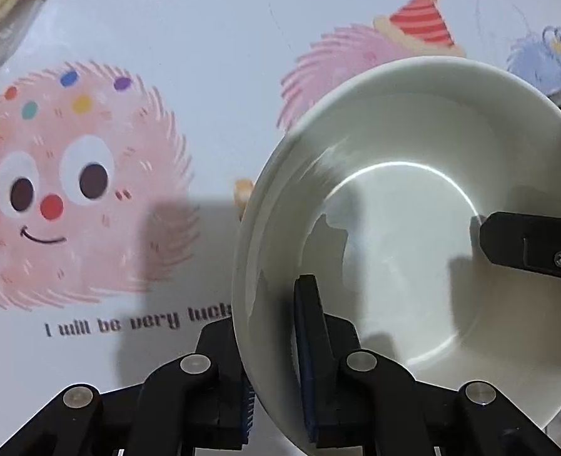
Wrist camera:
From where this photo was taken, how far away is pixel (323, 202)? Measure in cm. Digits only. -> 13.0
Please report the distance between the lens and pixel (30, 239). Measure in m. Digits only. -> 0.200
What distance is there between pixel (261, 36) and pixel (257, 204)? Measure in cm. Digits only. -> 18.8
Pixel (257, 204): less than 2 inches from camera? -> no
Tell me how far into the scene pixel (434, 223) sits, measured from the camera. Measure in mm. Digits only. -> 135
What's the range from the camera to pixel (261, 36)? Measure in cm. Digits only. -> 22.5
